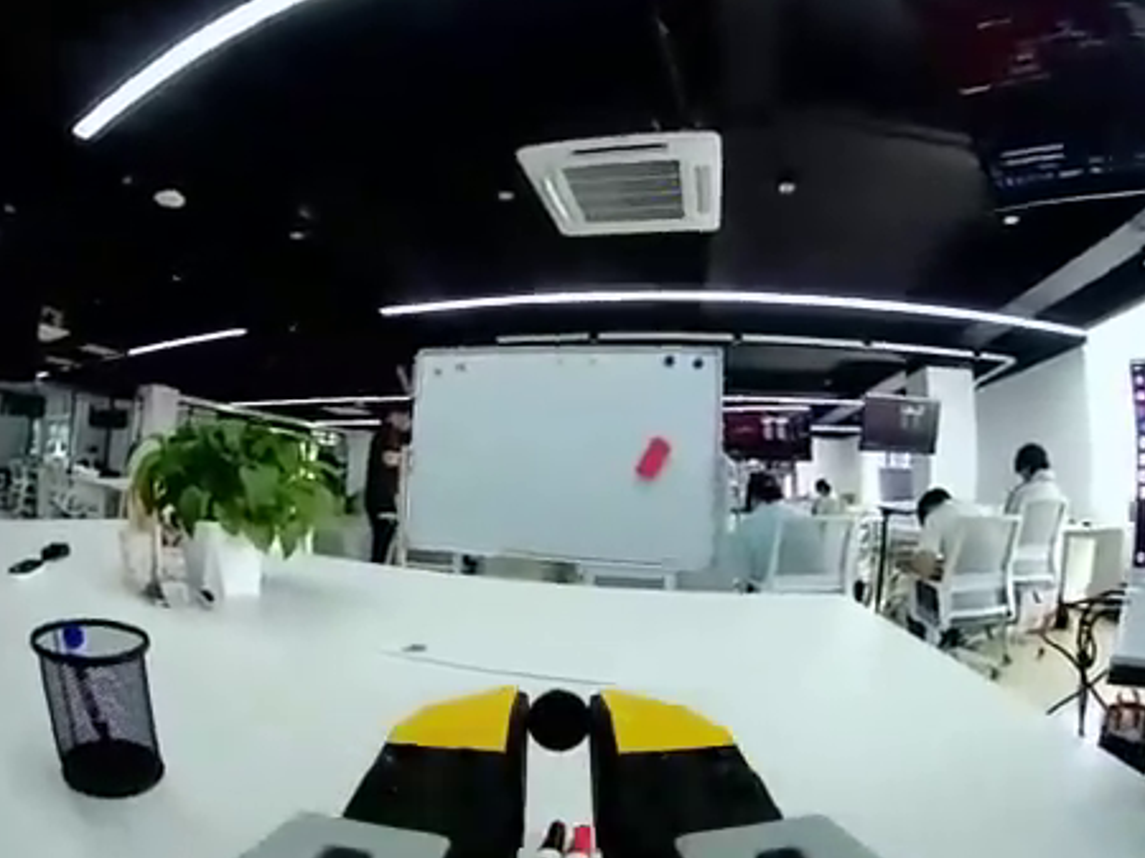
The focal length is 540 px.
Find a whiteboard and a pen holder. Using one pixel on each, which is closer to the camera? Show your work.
Whiteboard: at (530, 434), depth ≈ 151.3 cm
Pen holder: at (105, 670), depth ≈ 21.5 cm
Compare the depths: 21.5 < 151.3
Closer to the camera: pen holder
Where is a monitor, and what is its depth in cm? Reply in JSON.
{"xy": [896, 426], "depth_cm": 283.2}
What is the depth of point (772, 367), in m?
5.32
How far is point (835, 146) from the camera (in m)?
2.13
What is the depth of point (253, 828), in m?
0.23
